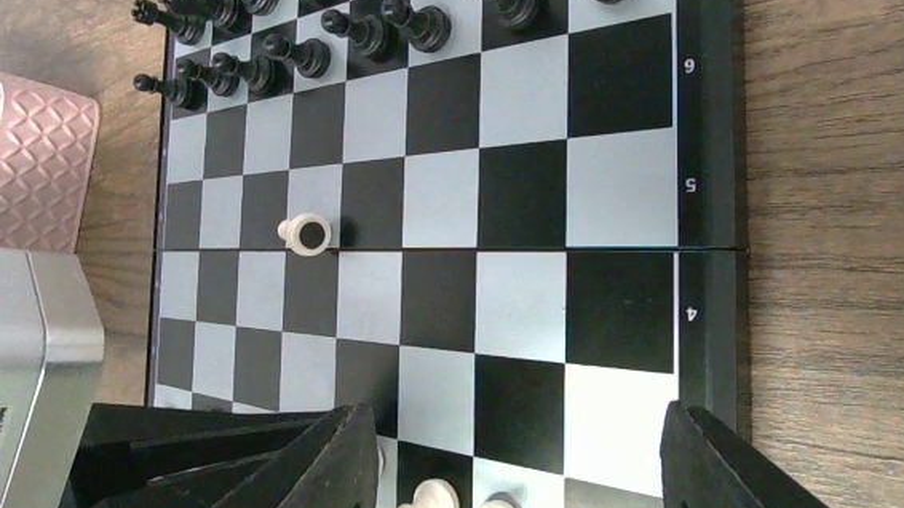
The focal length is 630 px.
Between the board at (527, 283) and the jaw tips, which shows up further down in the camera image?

The jaw tips are further down in the camera image.

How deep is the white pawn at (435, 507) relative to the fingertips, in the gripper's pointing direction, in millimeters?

Approx. 62 mm.

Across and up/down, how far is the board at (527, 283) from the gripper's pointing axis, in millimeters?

It's 3 mm to the right and 25 mm down in the gripper's frame.

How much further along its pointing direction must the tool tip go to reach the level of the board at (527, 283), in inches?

About 3.5 in along the axis.

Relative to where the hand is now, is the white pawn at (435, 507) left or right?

Left for the white pawn at (435, 507).

